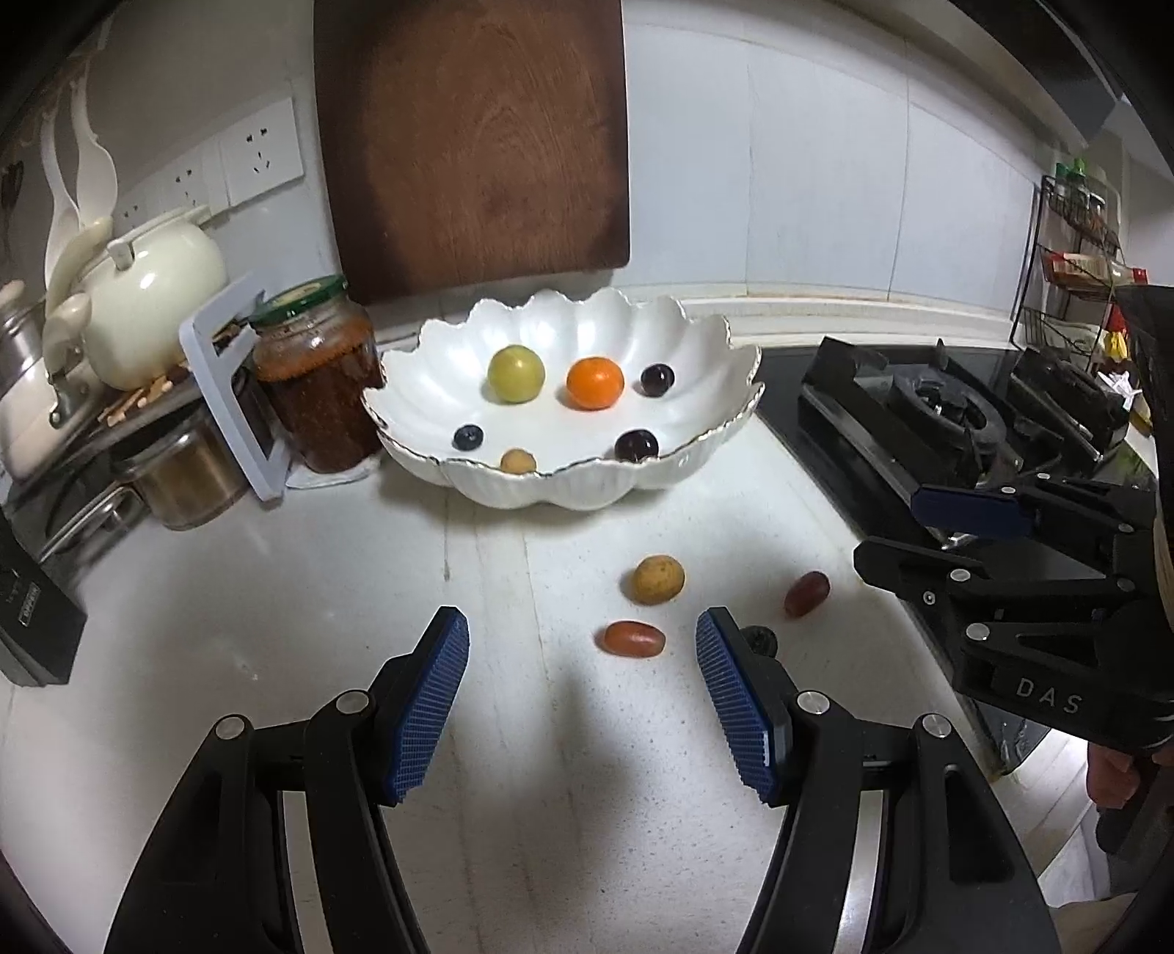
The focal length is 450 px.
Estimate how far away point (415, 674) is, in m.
0.09
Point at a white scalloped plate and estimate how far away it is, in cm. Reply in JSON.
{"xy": [438, 389], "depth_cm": 36.1}
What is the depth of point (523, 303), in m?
0.42
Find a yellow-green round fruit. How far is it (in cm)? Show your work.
Position in the image: (515, 369)
Edges: (516, 345), (516, 403)
Span in the image = 403 - 345 = 58 px
Actual span ~ 4.8 cm
Distance from the camera = focal length * actual span / span in the image = 450 * 4.8 / 58 = 37.2 cm
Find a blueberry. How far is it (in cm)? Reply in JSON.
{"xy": [467, 439], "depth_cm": 32.0}
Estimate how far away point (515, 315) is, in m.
0.41
